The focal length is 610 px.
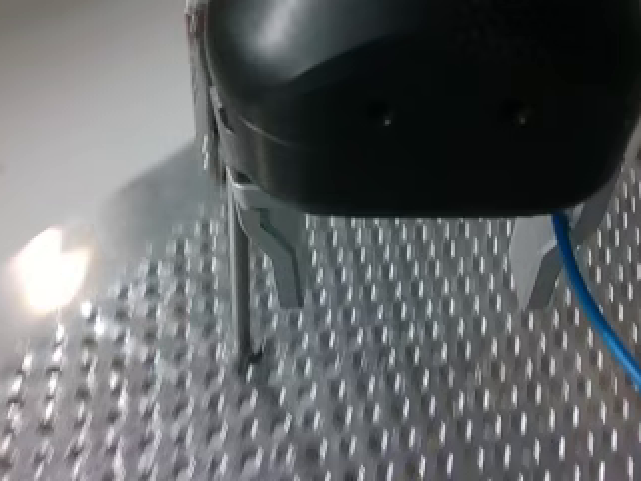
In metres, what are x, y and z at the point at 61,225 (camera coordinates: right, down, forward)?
(-0.146, -0.008, 0.356)

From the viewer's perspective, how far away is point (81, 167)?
400 millimetres

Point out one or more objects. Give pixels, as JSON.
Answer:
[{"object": "blue cable", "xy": [631, 367]}]

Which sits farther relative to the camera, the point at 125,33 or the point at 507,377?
the point at 125,33

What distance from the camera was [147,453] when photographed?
266 millimetres

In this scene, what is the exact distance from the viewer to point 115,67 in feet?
1.595

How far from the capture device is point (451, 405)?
0.287m

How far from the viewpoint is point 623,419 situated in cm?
28.2

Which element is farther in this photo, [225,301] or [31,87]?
[31,87]

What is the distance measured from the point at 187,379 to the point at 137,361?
26 millimetres

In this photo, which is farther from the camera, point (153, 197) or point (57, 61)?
point (57, 61)

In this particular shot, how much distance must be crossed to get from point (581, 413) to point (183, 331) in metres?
0.200

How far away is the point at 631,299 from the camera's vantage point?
338mm

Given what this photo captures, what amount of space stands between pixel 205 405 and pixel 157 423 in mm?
22

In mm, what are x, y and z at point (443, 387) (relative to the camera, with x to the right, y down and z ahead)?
(60, 72, 292)

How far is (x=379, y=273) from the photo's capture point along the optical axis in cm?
34.3

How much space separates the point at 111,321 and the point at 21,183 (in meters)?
0.132

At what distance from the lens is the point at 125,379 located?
0.953ft
